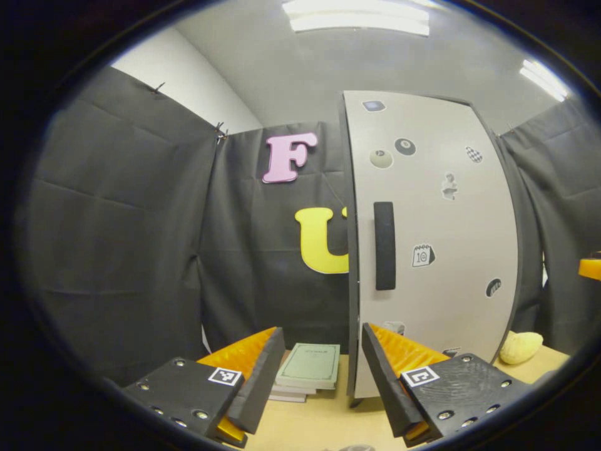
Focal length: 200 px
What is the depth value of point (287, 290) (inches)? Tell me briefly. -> Point (287, 290) sits 33.4 inches from the camera.
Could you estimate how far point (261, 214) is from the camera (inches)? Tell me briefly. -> Seen from the camera, point (261, 214) lies at a depth of 37.9 inches.
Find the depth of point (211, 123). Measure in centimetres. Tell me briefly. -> The z-distance from the camera to point (211, 123) is 114.2 centimetres.
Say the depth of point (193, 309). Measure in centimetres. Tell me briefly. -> From the viewpoint of this photo, point (193, 309) is 83.1 centimetres away.
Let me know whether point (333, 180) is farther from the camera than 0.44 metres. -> yes
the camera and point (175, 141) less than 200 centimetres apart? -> yes
